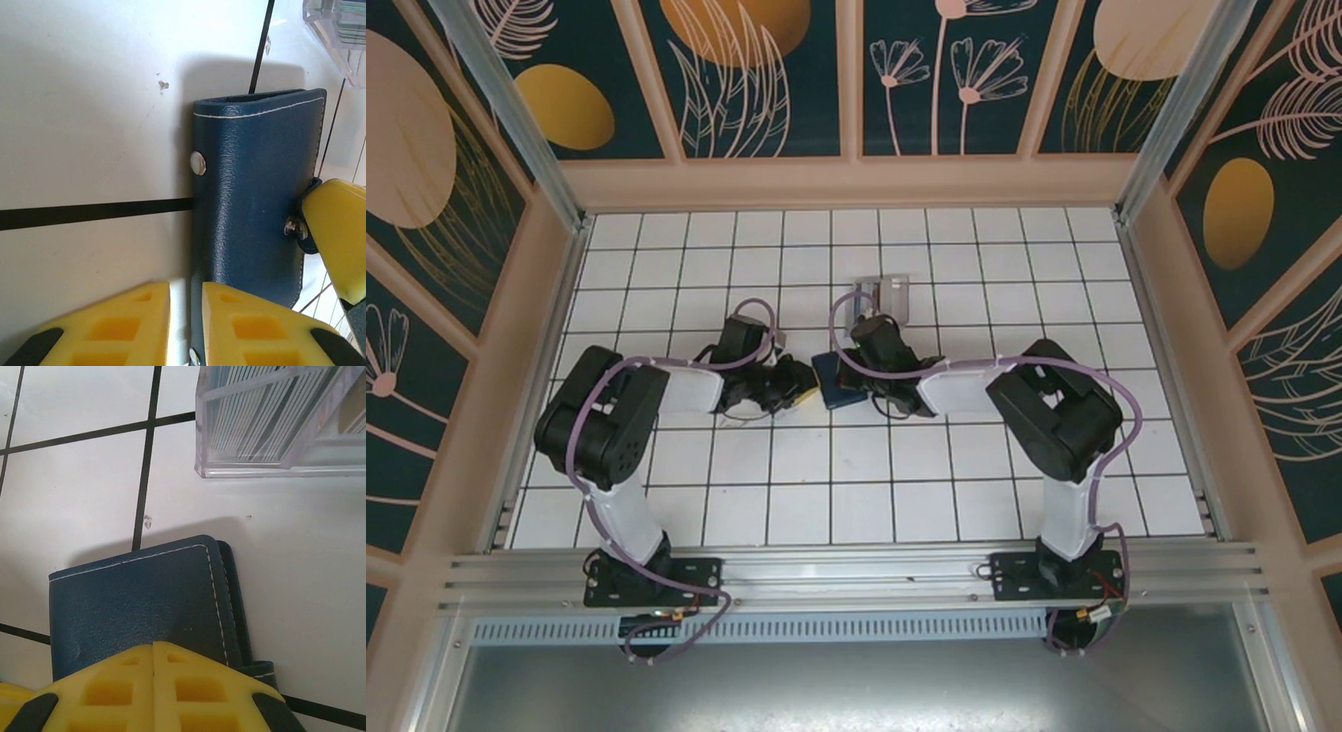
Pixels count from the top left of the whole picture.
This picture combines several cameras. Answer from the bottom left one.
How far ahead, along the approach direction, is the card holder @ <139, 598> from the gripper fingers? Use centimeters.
2.0 centimeters.
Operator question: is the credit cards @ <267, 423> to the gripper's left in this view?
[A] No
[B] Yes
A
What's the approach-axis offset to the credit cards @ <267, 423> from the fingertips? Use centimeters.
1.8 centimeters.
